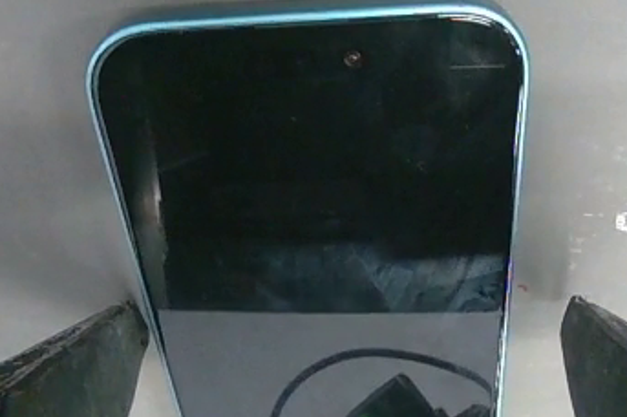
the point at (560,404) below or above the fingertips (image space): Below.
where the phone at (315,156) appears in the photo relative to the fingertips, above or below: Above.
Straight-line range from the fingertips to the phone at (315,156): 1.5 inches.
